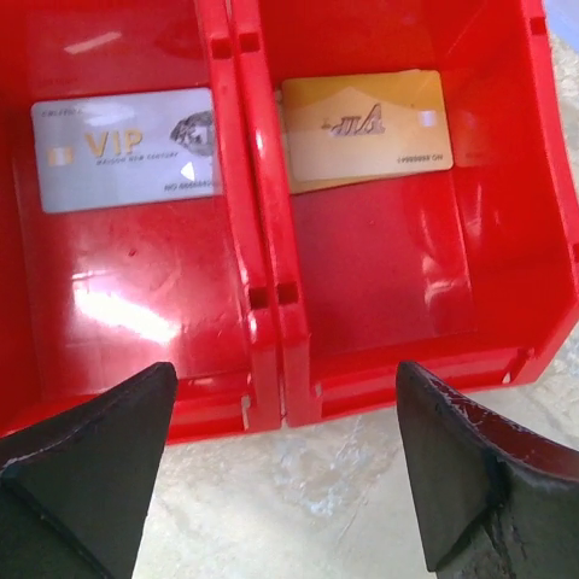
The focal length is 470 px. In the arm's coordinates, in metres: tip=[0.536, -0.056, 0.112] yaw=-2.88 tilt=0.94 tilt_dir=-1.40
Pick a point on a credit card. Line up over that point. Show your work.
Credit card: at (126, 148)
Where the gripper would land: (279, 369)
Gap right in the picture ≈ -0.072 m
Gap up in the picture ≈ 0.105 m
Picture right, in the arm's axes = (cos(yaw), sin(yaw)) = (cos(-2.88), sin(-2.88)) = (-0.966, -0.259)
Picture up, in the arm's axes = (-sin(yaw), cos(yaw)) = (0.259, -0.966)
Move = gap right × picture right + gap up × picture up = -0.072 × (-0.966, -0.259) + 0.105 × (0.259, -0.966) = (0.097, -0.083) m
New position = tip + move = (0.536, -0.056) + (0.097, -0.083) = (0.633, -0.139) m
Length of the move = √(0.097² + (-0.083)²) = 0.128 m
Lined up already (within 0.02 m)? 0.128 ≥ 0.02, so no
